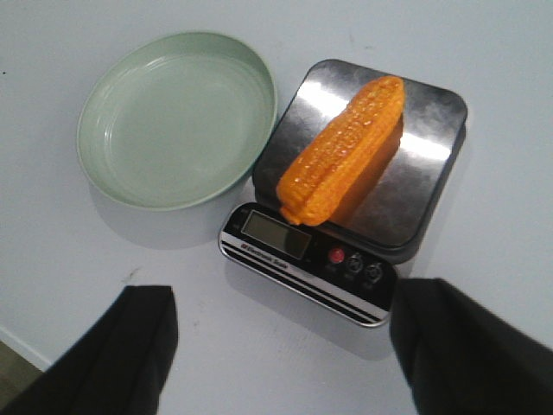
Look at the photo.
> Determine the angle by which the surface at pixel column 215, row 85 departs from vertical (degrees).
87 deg
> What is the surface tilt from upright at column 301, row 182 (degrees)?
86 deg
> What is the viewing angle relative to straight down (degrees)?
25 deg
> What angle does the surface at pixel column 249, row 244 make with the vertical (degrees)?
88 deg
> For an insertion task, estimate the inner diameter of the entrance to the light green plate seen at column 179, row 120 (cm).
18.8 centimeters
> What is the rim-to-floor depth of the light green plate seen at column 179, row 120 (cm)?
2.0 centimeters
